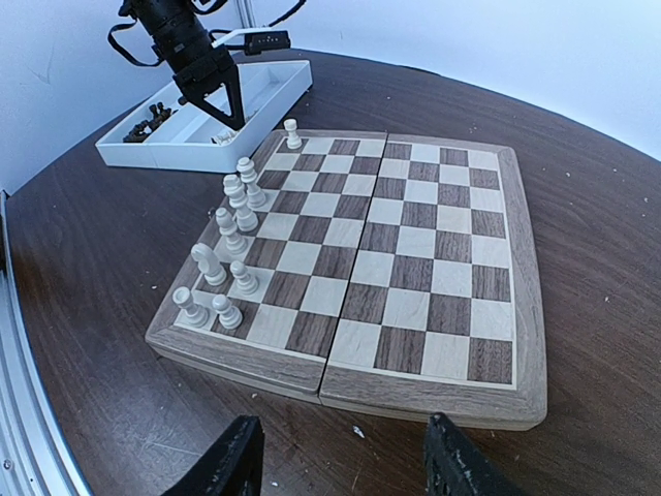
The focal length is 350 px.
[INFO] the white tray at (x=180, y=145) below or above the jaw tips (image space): above
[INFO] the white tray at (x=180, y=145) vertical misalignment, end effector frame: 4.3 centimetres up
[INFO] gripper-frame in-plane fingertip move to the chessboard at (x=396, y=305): 3.9 centimetres to the right and 4.5 centimetres down
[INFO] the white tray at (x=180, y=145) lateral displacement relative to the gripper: 19.4 centimetres to the left
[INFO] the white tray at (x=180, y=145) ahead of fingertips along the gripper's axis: 34.4 centimetres
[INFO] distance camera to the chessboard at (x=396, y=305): 23.5 centimetres
